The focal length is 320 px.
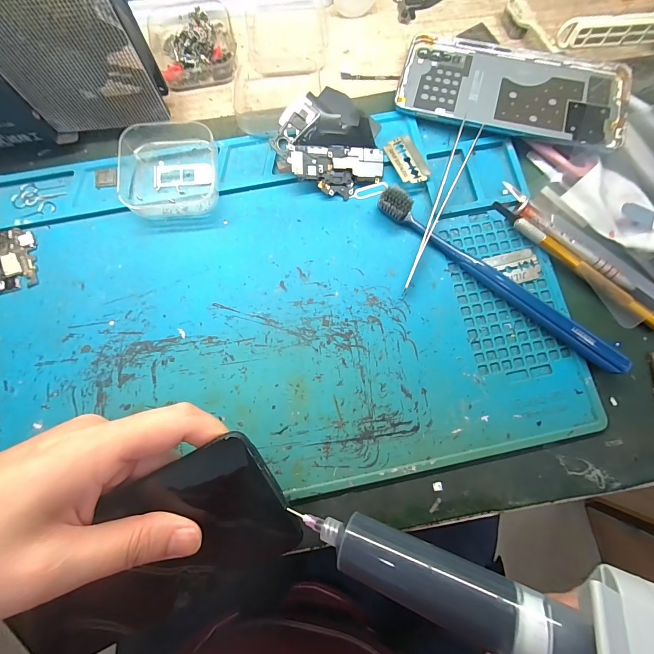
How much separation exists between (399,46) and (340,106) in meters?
0.093

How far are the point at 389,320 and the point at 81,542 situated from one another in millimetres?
191

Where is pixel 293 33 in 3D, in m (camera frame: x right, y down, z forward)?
(-0.027, -0.235, 0.259)

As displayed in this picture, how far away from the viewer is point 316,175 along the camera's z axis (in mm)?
222

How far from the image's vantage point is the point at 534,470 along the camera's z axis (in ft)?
0.655

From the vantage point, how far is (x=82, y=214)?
0.225m

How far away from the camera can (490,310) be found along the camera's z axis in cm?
21.6

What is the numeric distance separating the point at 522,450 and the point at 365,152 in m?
0.220

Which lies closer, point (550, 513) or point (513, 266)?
point (513, 266)

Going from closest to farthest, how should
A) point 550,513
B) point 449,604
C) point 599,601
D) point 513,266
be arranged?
1. point 599,601
2. point 449,604
3. point 513,266
4. point 550,513

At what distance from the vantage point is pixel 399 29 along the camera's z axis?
0.263 m

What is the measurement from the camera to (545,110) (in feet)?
0.765

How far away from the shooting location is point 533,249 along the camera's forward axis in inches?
8.78

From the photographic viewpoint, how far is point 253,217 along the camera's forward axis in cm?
22.8

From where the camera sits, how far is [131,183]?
8.85 inches

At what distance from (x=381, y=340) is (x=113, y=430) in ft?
0.502

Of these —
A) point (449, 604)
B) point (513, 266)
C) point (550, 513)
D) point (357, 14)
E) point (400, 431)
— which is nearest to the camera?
point (449, 604)

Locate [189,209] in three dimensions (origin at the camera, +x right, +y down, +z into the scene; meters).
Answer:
(-0.096, -0.081, 0.223)

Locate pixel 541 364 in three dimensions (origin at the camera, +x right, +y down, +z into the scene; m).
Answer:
(0.139, 0.024, 0.209)

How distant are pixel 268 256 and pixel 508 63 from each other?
0.767ft

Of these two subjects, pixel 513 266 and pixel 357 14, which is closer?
pixel 513 266

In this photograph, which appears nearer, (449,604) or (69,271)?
(449,604)

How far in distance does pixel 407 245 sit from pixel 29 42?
244mm
